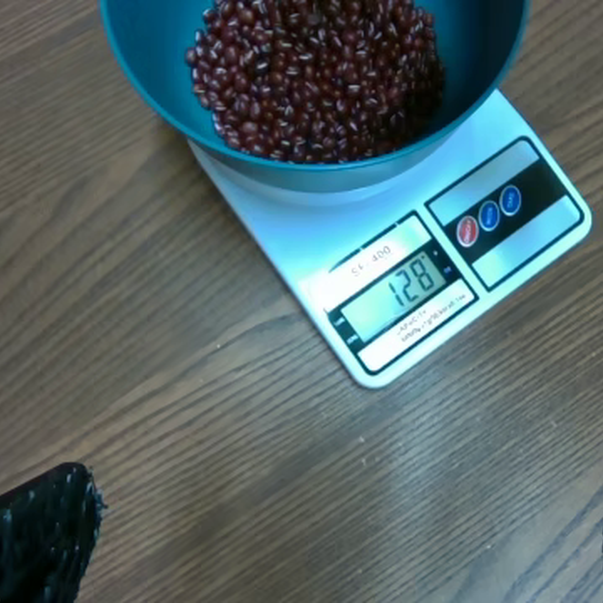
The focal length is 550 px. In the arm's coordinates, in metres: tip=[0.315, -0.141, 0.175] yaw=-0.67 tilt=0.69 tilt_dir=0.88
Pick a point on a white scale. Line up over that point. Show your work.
White scale: at (401, 257)
Spot straight below the gripper: (356, 455)
Gap right in the picture ≈ 0.021 m
Gap up in the picture ≈ 0.097 m
Picture right, in the arm's axes = (cos(yaw), sin(yaw)) = (cos(-0.67), sin(-0.67)) = (0.784, -0.621)
Picture up, in the arm's axes = (-sin(yaw), cos(yaw)) = (0.621, 0.784)
Move = gap right * picture right + gap up * picture up = 0.021 * (0.784, -0.621) + 0.097 * (0.621, 0.784) = (0.077, 0.063) m
Goal = tip + move = (0.315, -0.141) + (0.077, 0.063) = (0.392, -0.078) m
Length of the move = sqrt(0.077^2 + 0.063^2) = 0.099 m
Lined up before the move (within 0.02 m)? 0.099 >= 0.02, so no
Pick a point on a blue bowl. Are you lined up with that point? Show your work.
Blue bowl: at (151, 25)
Spot straight below the gripper: (356, 455)
Gap right in the picture ≈ -0.091 m
Gap up in the picture ≈ 0.181 m
Picture right, in the arm's axes = (cos(yaw), sin(yaw)) = (cos(-0.67), sin(-0.67)) = (0.784, -0.621)
Picture up, in the arm's axes = (-sin(yaw), cos(yaw)) = (0.621, 0.784)
Move = gap right * picture right + gap up * picture up = -0.091 * (0.784, -0.621) + 0.181 * (0.621, 0.784) = (0.041, 0.198) m
Goal = tip + move = (0.315, -0.141) + (0.041, 0.198) = (0.356, 0.057) m
Length of the move = sqrt(0.041^2 + 0.198^2) = 0.202 m
Lined up (within 0.02 m)? 0.202 >= 0.02, so no
